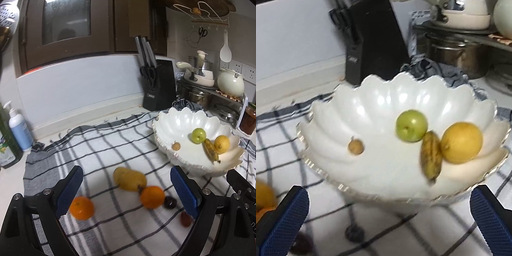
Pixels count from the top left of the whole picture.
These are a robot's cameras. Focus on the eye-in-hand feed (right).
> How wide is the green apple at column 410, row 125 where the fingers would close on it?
4.8 cm
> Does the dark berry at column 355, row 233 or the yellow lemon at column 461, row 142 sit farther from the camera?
the yellow lemon
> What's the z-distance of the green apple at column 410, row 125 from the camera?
31.3 cm
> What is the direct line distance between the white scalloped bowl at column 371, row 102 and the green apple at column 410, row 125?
10.9 cm
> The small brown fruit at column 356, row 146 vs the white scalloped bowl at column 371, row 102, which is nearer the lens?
the small brown fruit
